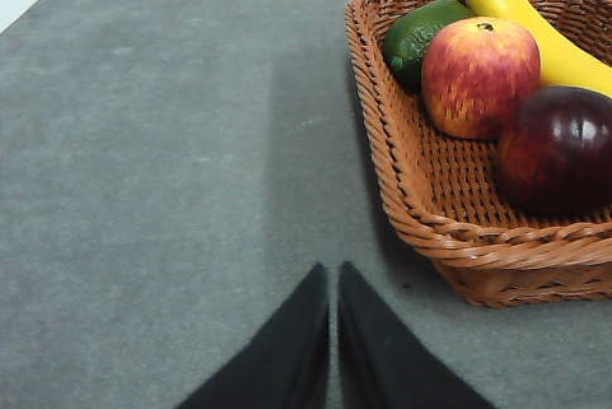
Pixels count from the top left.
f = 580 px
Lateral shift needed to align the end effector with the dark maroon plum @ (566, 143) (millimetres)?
Around 104 mm to the right.
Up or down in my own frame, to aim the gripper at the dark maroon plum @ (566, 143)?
Shift down.
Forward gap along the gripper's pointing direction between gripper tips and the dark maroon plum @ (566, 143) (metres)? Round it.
Looks like 0.14 m.
